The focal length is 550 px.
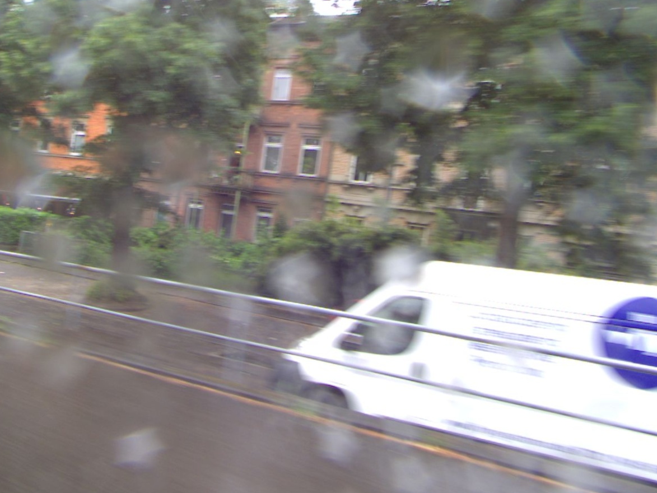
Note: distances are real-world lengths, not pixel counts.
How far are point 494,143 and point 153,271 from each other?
1653cm

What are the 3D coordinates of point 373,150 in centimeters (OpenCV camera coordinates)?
(102, -218, 1336)

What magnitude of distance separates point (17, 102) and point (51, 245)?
12957mm

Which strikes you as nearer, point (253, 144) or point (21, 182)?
point (253, 144)

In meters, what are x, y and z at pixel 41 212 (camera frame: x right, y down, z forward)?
(-18.32, -2.11, 33.23)

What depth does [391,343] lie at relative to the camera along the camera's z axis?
6606mm

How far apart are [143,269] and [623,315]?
64.0 feet

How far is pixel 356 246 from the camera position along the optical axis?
764 inches

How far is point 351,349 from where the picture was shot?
21.1 feet

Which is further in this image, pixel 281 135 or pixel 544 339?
pixel 281 135

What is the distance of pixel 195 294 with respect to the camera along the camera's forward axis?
20717 millimetres

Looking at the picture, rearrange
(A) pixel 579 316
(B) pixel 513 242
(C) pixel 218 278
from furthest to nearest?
1. (C) pixel 218 278
2. (B) pixel 513 242
3. (A) pixel 579 316

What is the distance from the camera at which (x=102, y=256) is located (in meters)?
23.4

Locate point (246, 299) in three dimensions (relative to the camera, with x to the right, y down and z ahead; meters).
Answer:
(-3.15, 1.95, 20.86)

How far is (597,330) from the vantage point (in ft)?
19.9

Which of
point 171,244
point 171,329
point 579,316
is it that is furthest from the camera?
point 171,244

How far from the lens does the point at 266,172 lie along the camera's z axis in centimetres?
2872

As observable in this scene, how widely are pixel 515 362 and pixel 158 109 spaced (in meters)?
8.28

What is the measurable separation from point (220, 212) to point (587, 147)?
74.2 ft

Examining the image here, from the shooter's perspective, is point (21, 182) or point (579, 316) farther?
point (21, 182)

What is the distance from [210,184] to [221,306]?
1059cm

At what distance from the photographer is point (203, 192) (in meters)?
28.3

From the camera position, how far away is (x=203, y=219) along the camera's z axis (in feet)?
97.4
